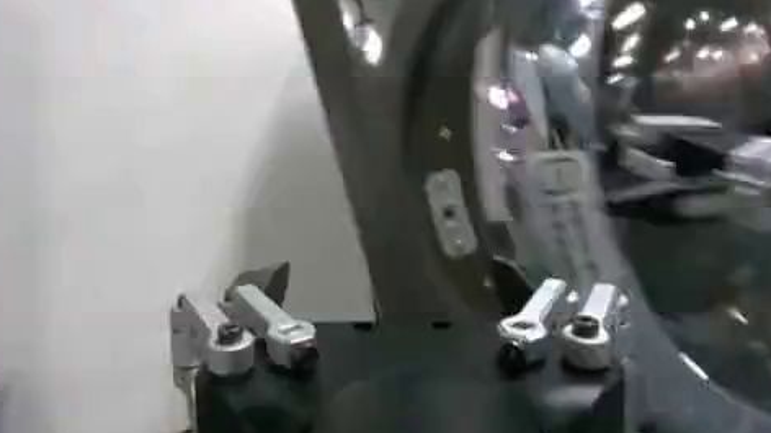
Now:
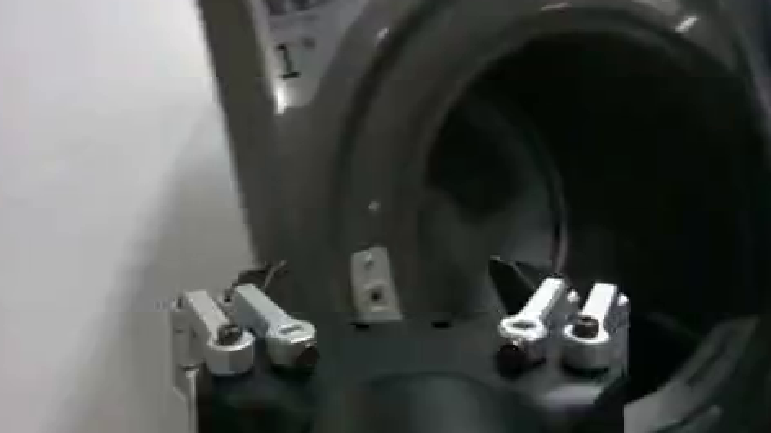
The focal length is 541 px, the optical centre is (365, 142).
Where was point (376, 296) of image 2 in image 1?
[449, 213]
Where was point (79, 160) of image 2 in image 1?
[196, 111]
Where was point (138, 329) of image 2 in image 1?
[256, 256]
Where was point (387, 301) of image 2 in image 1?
[460, 218]
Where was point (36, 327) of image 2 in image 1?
[174, 254]
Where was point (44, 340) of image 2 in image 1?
[182, 265]
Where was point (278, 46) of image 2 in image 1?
out of view
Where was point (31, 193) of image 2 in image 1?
[160, 142]
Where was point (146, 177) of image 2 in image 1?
[253, 123]
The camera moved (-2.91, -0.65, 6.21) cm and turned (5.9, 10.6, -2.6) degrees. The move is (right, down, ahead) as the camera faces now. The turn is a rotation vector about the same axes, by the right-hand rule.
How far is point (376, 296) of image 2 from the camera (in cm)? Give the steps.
Same point in image 1: (449, 213)
Lens distortion: small
Without the rotation = (449, 213) rotated by (-5.9, -10.6, 2.6) degrees = (344, 271)
Disparity in x = 344 − 376 = -32 px
Pixels from centre = 344 − 365 = -21 px
Depth = (focal length × move right − pixels from centre × move ahead) / disparity = (541 × (-2.91) − (-21) × 6.21) / (-32) = (-1574.31 − (-130.41)) / (-32) = -1443.9 / (-32) = 45.1 cm
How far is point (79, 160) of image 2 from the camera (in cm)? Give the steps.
Same point in image 1: (196, 111)
Lens distortion: small
Without the rotation = (196, 111) rotated by (-5.9, -10.6, 2.6) degrees = (79, 156)
Disparity in y = 156 − 160 = -4 px, too small to triangulate
Estimated depth ≈ 113.0 cm
